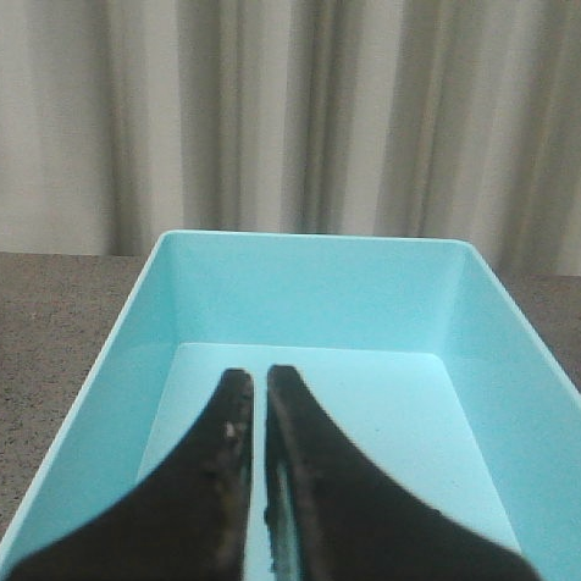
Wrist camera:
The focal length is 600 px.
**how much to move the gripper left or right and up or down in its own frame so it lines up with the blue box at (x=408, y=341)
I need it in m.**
right by 0.128m and down by 0.157m

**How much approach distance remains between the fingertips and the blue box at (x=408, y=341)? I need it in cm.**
approx. 34.2cm

